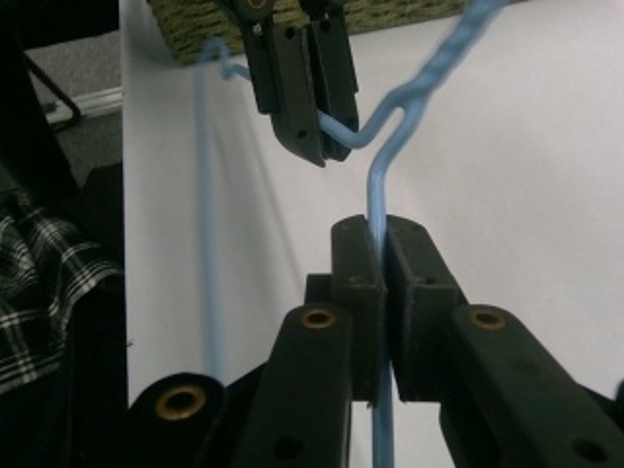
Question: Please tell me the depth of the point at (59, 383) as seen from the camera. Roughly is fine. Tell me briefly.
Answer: 271 mm from the camera.

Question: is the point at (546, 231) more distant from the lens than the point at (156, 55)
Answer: no

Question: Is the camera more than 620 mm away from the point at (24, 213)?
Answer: no

